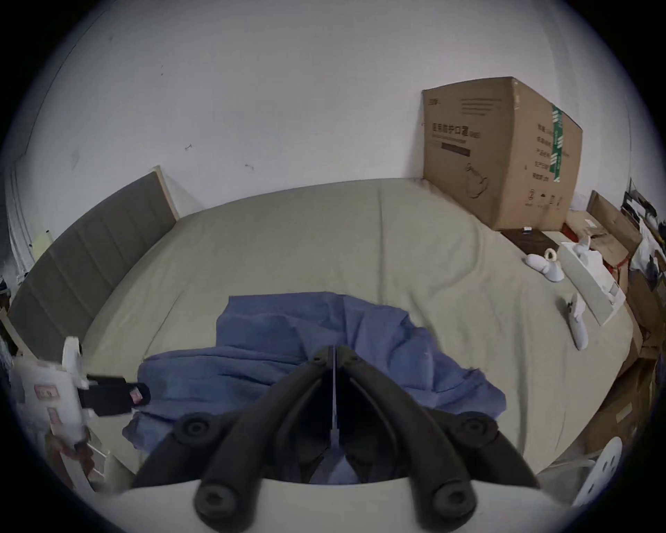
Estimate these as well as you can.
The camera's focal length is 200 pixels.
- What's the depth to the point at (341, 286) (cm)? Format: JSON
- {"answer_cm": 37.8}
- What's the depth to the point at (187, 192) (cm)? Format: JSON
- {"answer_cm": 90.9}
- What's the depth to the point at (316, 365) (cm)? Format: JSON
- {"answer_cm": 8.8}
- What's the depth to the point at (258, 100) (cm)? Format: JSON
- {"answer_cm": 67.0}
- What's the depth to the point at (445, 168) (cm)? Format: JSON
- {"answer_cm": 70.9}
